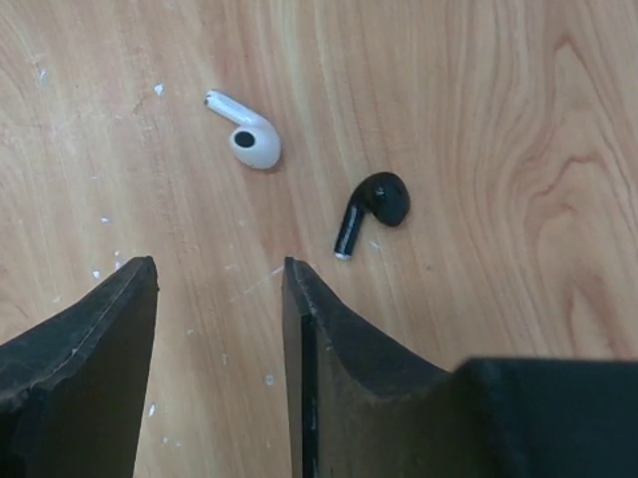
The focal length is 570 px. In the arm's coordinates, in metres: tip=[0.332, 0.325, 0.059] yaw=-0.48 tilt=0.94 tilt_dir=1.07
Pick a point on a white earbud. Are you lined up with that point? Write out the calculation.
White earbud: pixel (255, 141)
Where the gripper would land if lowered vertically: (214, 268)
Gap right in the picture ≈ 0.013 m
Gap up in the picture ≈ 0.040 m
Picture right, in the arm's axes = (cos(yaw), sin(yaw)) = (cos(-0.48), sin(-0.48)) = (0.887, -0.462)
Picture up, in the arm's axes = (-sin(yaw), cos(yaw)) = (0.462, 0.887)
Move = gap right × picture right + gap up × picture up = 0.013 × (0.887, -0.462) + 0.040 × (0.462, 0.887) = (0.030, 0.029) m
Goal = tip + move = (0.332, 0.325) + (0.030, 0.029) = (0.362, 0.354) m
Distance to move = √(0.030² + 0.029²) = 0.042 m
Lined up (within 0.02 m)? 0.042 ≥ 0.02, so no
